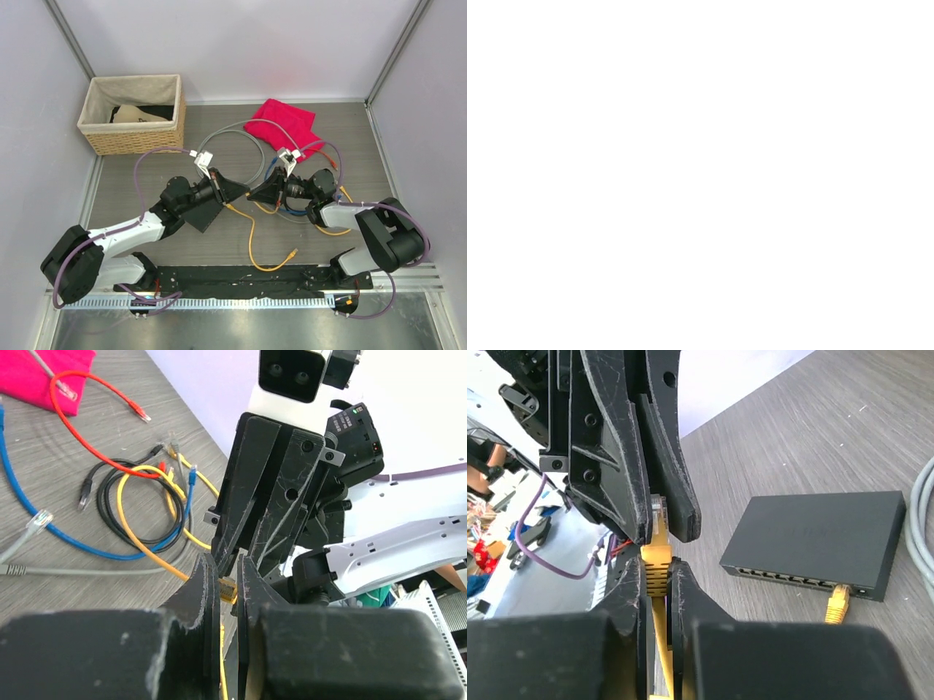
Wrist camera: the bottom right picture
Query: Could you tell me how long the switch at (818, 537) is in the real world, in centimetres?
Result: I make the switch at (818, 537) about 15.9 centimetres.
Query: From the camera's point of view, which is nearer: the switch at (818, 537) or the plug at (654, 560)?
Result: The plug is closest.
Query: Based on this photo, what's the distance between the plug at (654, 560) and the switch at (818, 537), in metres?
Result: My estimate is 0.229 metres.
